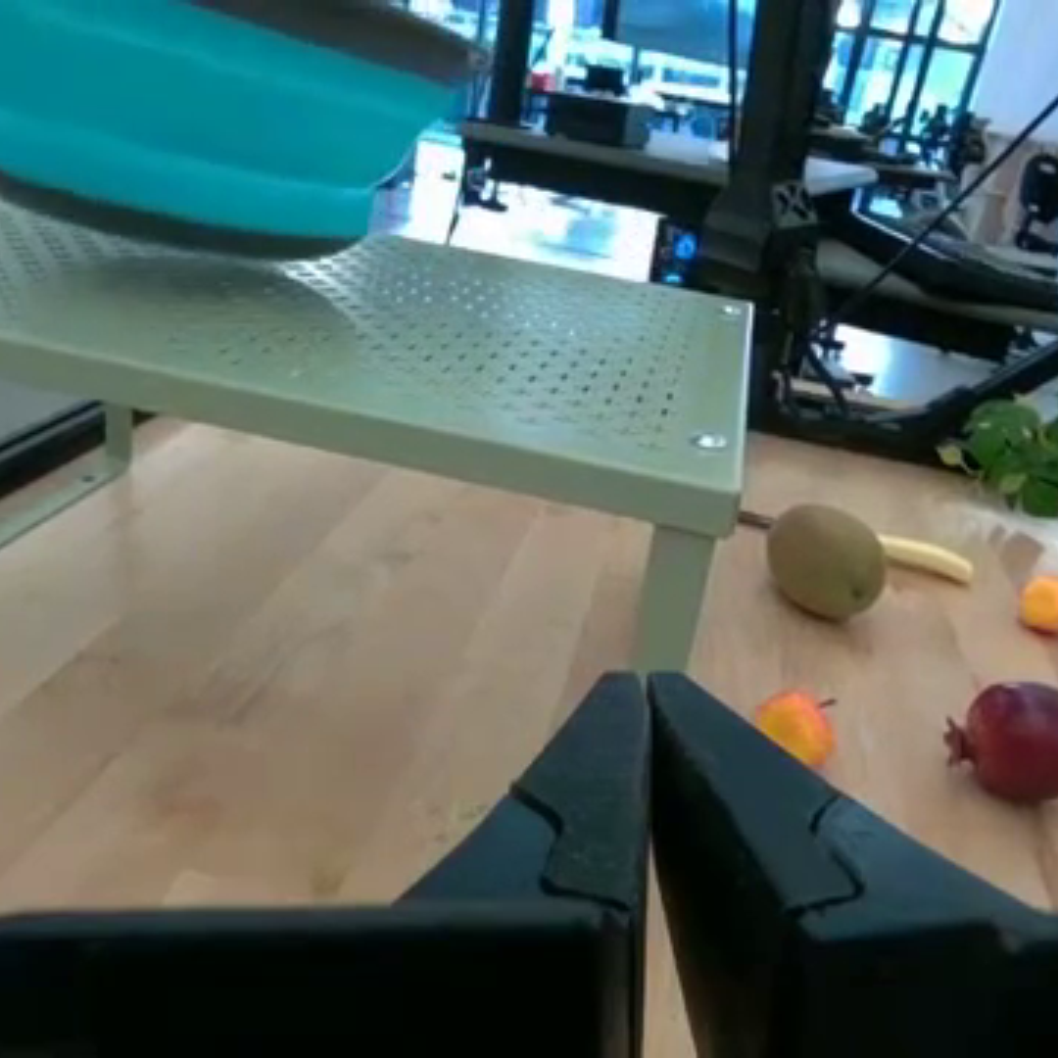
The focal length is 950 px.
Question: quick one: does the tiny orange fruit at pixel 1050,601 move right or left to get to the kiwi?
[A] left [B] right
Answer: A

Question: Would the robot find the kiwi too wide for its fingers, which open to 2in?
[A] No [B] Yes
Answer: B

